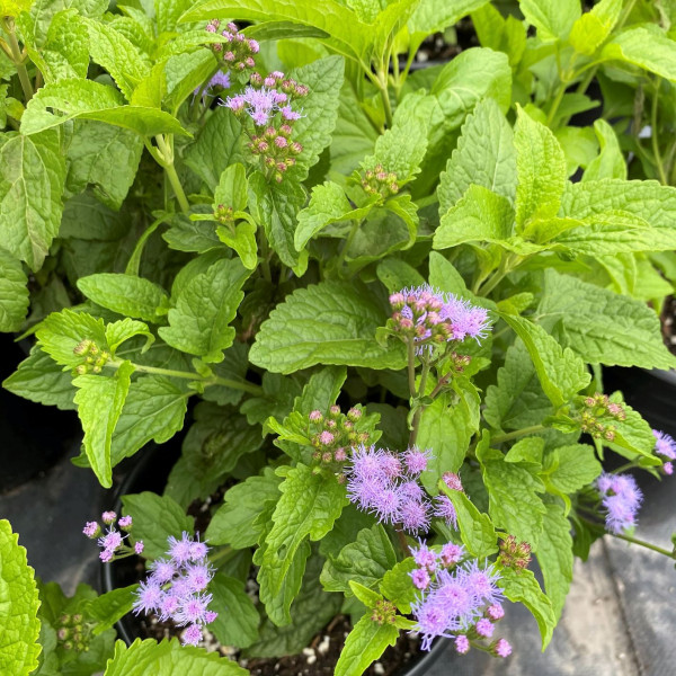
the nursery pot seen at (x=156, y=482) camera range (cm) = 54.6
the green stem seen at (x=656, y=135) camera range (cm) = 58.7
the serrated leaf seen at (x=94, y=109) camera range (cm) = 39.5
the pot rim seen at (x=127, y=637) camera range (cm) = 48.6
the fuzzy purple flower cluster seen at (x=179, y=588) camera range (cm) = 43.8
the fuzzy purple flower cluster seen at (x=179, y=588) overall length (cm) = 4.6
